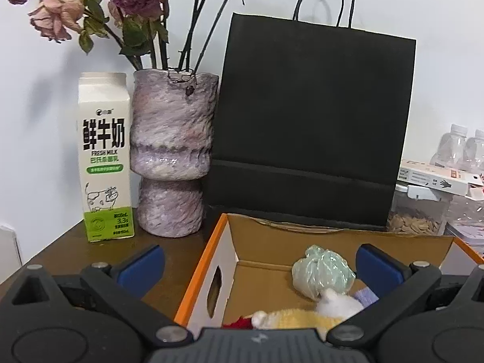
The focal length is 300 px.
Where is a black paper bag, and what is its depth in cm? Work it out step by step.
Pixel: (310, 123)
Edges: (214, 114), (403, 140)
Size in the image = sqrt((403 - 214)^2 + (140 - 114)^2) = 191 px
Physical size: about 25.4 cm
Depth = focal length * physical size / size in the image = 300 * 25.4 / 191 = 39.9 cm
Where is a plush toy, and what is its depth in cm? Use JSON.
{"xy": [334, 308], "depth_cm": 24.0}
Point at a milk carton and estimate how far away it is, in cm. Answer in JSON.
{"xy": [104, 101], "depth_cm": 34.3}
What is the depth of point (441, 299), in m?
0.08
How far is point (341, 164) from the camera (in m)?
0.39
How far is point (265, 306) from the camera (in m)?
0.31
